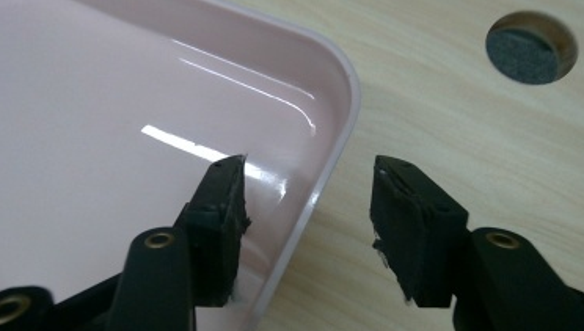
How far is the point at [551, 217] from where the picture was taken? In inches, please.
About 7.3 in from the camera.

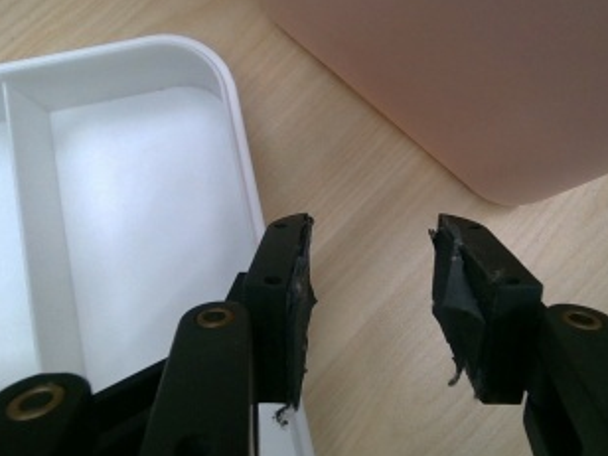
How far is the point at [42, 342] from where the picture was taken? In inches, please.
About 5.8 in from the camera.

